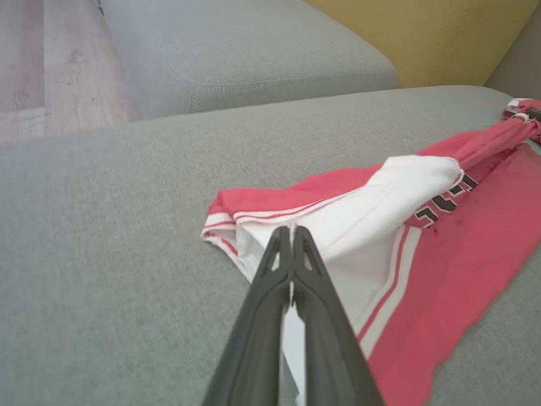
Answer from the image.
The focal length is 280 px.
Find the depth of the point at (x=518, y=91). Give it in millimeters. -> 711 mm
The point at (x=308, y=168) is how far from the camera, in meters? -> 0.273 m
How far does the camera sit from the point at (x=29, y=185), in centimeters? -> 23.4 cm
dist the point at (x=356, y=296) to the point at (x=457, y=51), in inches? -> 28.0 in
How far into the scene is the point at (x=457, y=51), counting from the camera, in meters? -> 0.611 m
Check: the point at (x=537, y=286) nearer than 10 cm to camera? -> no
